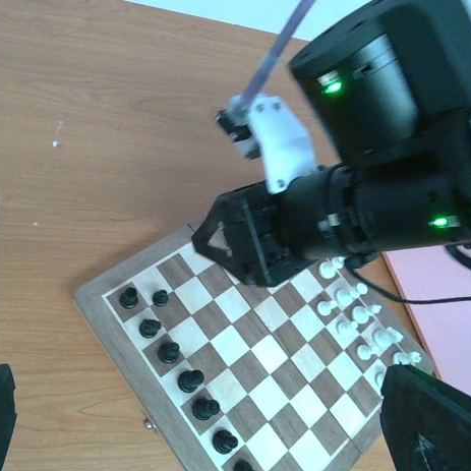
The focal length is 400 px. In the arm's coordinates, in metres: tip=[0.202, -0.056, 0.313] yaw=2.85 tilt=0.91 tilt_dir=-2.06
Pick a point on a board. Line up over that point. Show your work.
Board: at (291, 384)
Spot straight below the gripper: (116, 423)
Offset right in the image ≈ 0.166 m
Offset up in the image ≈ 0.037 m
Image right, in the arm's axes = (cos(yaw), sin(yaw)) = (cos(2.85), sin(2.85)) = (-0.958, 0.287)
Image up, in the arm's axes = (-sin(yaw), cos(yaw)) = (-0.287, -0.958)
Move = offset right × image right + offset up × image up = 0.166 × (-0.958, 0.287) + 0.037 × (-0.287, -0.958) = (-0.170, 0.012) m
New position = tip + move = (0.202, -0.056) + (-0.170, 0.012) = (0.032, -0.044) m
Distance to move = √((-0.170)² + 0.012²) = 0.170 m
Lined up already (within 0.02 m)? 0.170 ≥ 0.02, so no
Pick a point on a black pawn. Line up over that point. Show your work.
Black pawn: at (189, 380)
Spot straight below the gripper: (116, 423)
Offset right in the image ≈ 0.056 m
Offset up in the image ≈ 0.033 m
Image right, in the arm's axes = (cos(yaw), sin(yaw)) = (cos(2.85), sin(2.85)) = (-0.958, 0.287)
Image up, in the arm's axes = (-sin(yaw), cos(yaw)) = (-0.287, -0.958)
Move = offset right × image right + offset up × image up = 0.056 × (-0.958, 0.287) + 0.033 × (-0.287, -0.958) = (-0.063, -0.016) m
New position = tip + move = (0.202, -0.056) + (-0.063, -0.016) = (0.139, -0.072) m
Distance to move = √((-0.063)² + (-0.016)²) = 0.065 m
Lined up already (within 0.02 m)? 0.065 ≥ 0.02, so no
